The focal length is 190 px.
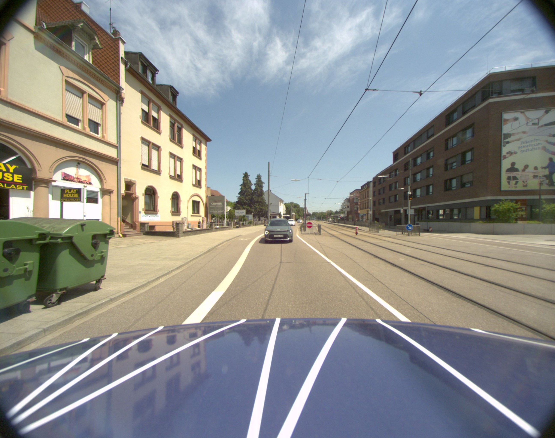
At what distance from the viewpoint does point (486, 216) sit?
21648 millimetres

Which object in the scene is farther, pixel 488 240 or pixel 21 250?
pixel 488 240

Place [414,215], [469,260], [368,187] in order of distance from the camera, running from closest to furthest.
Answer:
[469,260] < [414,215] < [368,187]

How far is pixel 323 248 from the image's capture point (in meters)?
10.5

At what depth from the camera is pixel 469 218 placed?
78.2 ft

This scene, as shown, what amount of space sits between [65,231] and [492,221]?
102ft

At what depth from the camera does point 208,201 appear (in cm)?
2390

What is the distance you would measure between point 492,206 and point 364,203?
50722mm

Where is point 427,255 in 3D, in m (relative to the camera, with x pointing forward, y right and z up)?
(9.05, 6.94, -1.57)

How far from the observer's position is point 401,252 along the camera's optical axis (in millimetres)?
9703

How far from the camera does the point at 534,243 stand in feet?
44.4

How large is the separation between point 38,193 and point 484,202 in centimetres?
3594

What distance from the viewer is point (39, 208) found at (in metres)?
8.52

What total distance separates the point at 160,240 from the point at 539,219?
1327 inches

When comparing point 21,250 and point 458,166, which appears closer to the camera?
point 21,250

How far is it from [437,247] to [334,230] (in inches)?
589

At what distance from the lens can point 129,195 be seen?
1318cm

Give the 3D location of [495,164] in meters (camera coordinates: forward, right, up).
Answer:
(21.02, 23.36, 6.09)

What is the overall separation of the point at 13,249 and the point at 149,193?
48.7ft

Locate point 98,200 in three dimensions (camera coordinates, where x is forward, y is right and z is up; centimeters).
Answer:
(1124, -1037, 119)

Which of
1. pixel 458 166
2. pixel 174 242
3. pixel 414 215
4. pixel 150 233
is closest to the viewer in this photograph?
pixel 174 242

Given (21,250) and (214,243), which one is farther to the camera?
(214,243)

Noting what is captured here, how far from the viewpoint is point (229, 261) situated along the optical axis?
25.2ft
